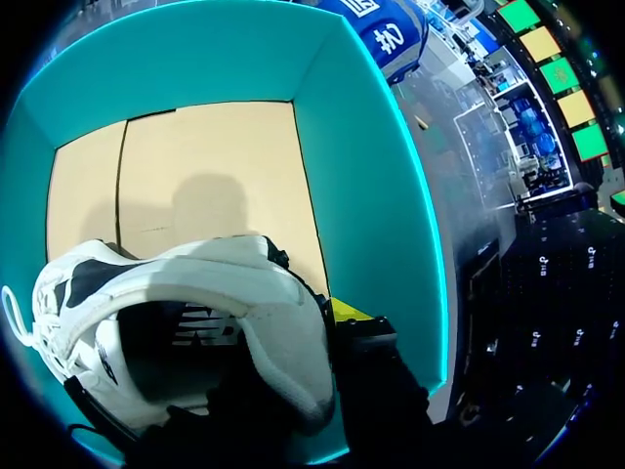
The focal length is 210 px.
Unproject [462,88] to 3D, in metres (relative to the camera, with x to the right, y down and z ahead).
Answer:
(3.459, -3.219, 3.089)

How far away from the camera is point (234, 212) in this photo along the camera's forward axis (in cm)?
18.5

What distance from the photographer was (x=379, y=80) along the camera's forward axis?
0.103 m

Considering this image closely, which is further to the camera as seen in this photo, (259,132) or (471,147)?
(471,147)

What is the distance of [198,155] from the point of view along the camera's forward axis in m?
0.176

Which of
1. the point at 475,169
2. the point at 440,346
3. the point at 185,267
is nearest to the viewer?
the point at 185,267

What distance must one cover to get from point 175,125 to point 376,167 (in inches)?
8.17

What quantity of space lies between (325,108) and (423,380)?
0.744ft

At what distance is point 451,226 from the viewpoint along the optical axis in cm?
165.5

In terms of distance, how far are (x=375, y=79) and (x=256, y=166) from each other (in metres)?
0.141

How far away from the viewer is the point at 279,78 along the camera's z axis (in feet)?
0.591

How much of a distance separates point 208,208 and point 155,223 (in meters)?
0.056

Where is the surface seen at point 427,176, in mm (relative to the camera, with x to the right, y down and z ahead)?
(204, -90, 327)

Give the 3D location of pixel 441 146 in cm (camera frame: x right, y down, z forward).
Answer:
(141.2, -88.7, 186.0)

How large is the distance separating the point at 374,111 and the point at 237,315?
0.131m

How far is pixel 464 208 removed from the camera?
1.839 m

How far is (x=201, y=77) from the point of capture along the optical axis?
0.142m

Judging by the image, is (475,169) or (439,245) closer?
(439,245)

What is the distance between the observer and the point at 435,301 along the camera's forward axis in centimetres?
9.3

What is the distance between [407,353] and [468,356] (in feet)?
8.743

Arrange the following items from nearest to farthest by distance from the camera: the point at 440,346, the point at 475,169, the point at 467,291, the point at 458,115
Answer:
the point at 440,346
the point at 467,291
the point at 475,169
the point at 458,115

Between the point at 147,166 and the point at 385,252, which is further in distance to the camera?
the point at 147,166

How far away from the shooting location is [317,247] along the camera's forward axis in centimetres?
21.4
